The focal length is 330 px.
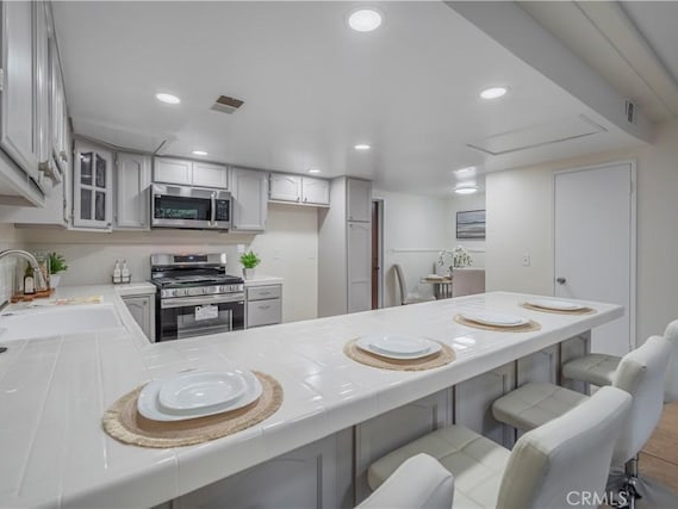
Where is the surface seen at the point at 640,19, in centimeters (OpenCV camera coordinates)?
(155, -121, 175)

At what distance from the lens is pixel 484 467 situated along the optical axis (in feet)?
3.50

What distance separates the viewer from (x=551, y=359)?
79.9 inches

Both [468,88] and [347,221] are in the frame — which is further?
[347,221]

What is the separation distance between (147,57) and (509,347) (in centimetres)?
209

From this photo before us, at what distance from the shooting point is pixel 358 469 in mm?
1093

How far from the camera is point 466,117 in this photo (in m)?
2.39

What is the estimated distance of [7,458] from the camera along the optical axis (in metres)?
0.54

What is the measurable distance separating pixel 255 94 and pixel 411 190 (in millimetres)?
4023

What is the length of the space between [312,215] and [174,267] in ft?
6.57

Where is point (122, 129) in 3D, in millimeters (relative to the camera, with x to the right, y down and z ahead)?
(-1690, -974, 2563)

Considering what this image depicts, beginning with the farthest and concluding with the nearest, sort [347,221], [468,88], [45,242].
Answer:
[347,221]
[45,242]
[468,88]

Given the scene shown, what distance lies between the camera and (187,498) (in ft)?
2.56

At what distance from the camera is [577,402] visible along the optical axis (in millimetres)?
1539

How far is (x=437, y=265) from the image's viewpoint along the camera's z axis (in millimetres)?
6588

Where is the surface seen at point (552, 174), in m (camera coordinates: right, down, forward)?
(2.30, -0.86, 3.65)

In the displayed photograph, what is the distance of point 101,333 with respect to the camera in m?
1.34

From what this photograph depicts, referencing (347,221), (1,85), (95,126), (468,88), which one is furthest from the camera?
(347,221)

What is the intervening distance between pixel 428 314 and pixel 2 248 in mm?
2682

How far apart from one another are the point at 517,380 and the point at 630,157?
273 centimetres

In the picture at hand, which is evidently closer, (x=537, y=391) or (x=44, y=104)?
(x=44, y=104)

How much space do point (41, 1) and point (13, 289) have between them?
2.10 meters

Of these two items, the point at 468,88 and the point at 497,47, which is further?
the point at 468,88
